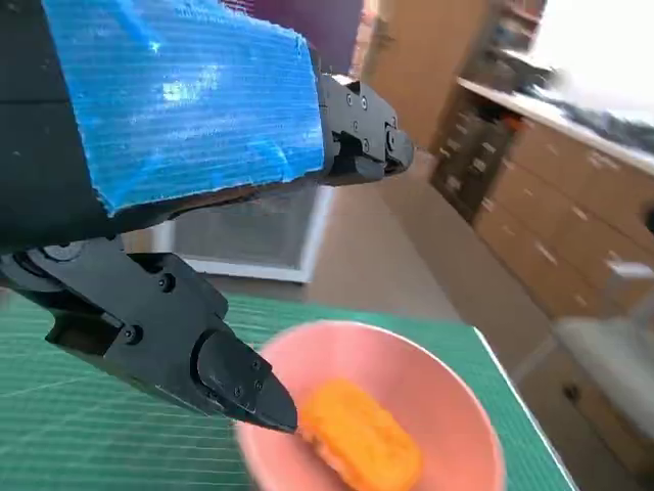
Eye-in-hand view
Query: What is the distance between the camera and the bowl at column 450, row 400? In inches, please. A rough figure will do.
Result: Estimated at 14 in.
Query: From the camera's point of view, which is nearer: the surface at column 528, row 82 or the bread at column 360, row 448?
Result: It looks like the bread at column 360, row 448 is nearer.
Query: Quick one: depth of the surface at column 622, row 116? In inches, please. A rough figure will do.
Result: About 89 in.
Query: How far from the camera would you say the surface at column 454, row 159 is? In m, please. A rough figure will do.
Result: Approximately 3.42 m.
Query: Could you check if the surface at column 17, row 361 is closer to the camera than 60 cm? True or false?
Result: True
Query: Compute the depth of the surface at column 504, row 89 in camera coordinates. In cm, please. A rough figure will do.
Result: 314 cm from the camera.
